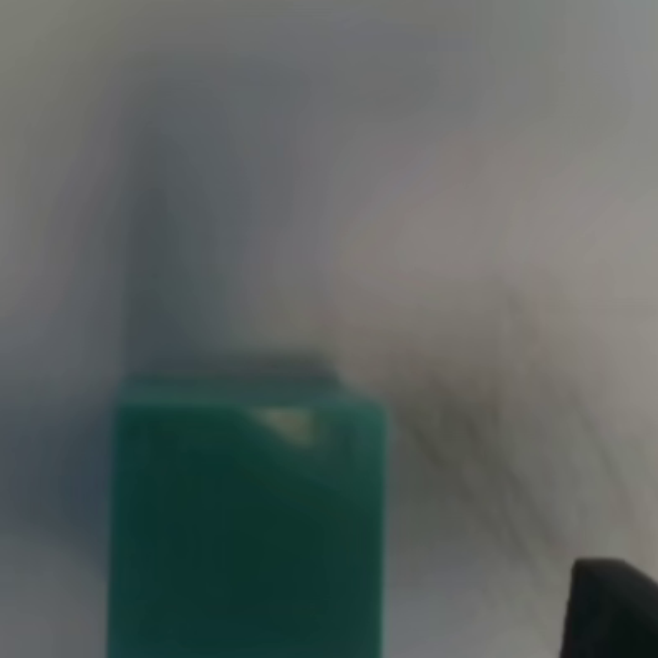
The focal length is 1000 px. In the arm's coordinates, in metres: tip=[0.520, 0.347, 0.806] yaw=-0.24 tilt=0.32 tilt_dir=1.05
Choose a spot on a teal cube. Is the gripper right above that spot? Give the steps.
Teal cube: pixel (246, 526)
Going straight down, the gripper lands at: (246, 547)
Error right in the image ~ 0.000 m
Error up in the image ~ 0.003 m
Image right, in the arm's axes = (cos(yaw), sin(yaw)) = (cos(-0.24), sin(-0.24)) = (0.971, -0.238)
Image up, in the arm's axes = (-sin(yaw), cos(yaw)) = (0.238, 0.971)
Move = error right * image right + error up * image up = 0.000 * (0.971, -0.238) + 0.003 * (0.238, 0.971) = (0.001, 0.003) m
Target = tip + move = (0.520, 0.347) + (0.001, 0.003) = (0.521, 0.350) m
Distance to move = sqrt(0.001**2 + 0.003**2) = 0.003 m
Lined up (within 0.02 m)? 0.003 < 0.02, so yes
